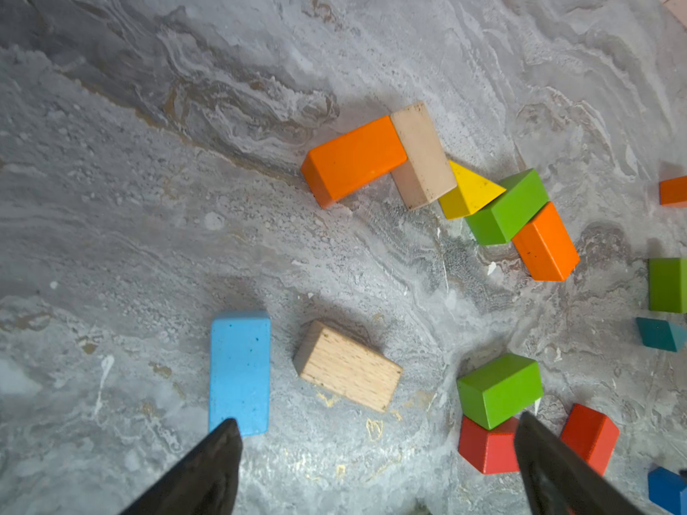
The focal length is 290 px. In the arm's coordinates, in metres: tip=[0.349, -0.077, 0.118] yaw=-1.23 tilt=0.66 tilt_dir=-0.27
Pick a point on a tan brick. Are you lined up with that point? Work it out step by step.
Tan brick: at (348, 365)
Spot straight below the gripper: (323, 366)
Gap right in the picture ≈ 0.015 m
Gap up in the picture ≈ -0.001 m
Picture right, in the arm's axes = (cos(yaw), sin(yaw)) = (cos(-1.23), sin(-1.23)) = (0.334, -0.942)
Picture up, in the arm's axes = (-sin(yaw), cos(yaw)) = (0.942, 0.334)
Move = gap right × picture right + gap up × picture up = 0.015 × (0.334, -0.942) + (-0.001) × (0.942, 0.334) = (0.004, -0.014) m
New position = tip + move = (0.349, -0.077) + (0.004, -0.014) = (0.353, -0.091) m
Length of the move = √(0.004² + (-0.014)²) = 0.015 m
Lined up (within 0.02 m)? 0.015 < 0.02, so yes
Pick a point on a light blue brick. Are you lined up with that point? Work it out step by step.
Light blue brick: at (240, 370)
Spot straight below the gripper: (323, 366)
Gap right in the picture ≈ -0.042 m
Gap up in the picture ≈ 0.003 m
Picture right, in the arm's axes = (cos(yaw), sin(yaw)) = (cos(-1.23), sin(-1.23)) = (0.334, -0.942)
Picture up, in the arm's axes = (-sin(yaw), cos(yaw)) = (0.942, 0.334)
Move = gap right × picture right + gap up × picture up = -0.042 × (0.334, -0.942) + 0.003 × (0.942, 0.334) = (-0.011, 0.041) m
New position = tip + move = (0.349, -0.077) + (-0.011, 0.041) = (0.338, -0.036) m
Length of the move = √((-0.011)² + 0.041²) = 0.042 m
Lined up (within 0.02 m)? 0.042 ≥ 0.02, so no
